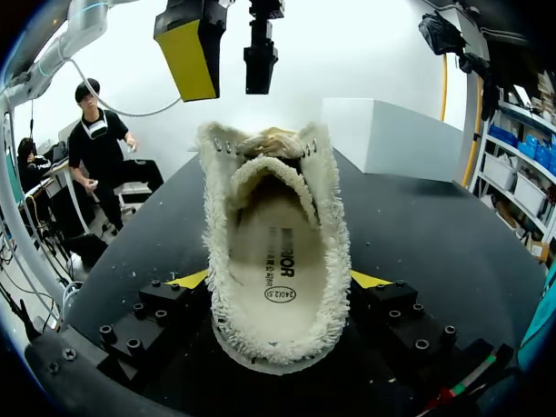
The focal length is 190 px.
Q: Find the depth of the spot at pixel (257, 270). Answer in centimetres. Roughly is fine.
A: 11cm
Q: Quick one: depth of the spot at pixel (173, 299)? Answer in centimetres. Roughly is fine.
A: 6cm
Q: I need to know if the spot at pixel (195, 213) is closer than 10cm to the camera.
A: No
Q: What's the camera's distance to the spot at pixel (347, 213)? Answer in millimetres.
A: 213mm
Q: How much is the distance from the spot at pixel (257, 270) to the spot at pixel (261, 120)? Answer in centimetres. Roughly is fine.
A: 146cm
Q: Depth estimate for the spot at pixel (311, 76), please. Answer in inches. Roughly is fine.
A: 46in
